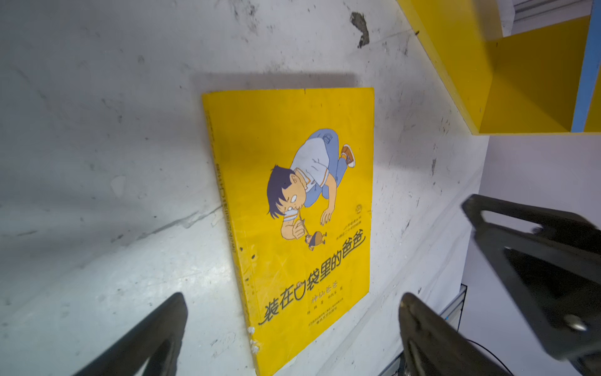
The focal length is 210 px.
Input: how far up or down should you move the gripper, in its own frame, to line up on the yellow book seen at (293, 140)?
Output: Up: 4.6 cm.
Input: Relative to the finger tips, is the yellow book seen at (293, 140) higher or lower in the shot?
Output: Higher.
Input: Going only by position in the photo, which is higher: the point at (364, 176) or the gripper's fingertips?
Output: The point at (364, 176).
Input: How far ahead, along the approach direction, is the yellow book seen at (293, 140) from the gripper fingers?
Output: Approx. 9.1 cm.
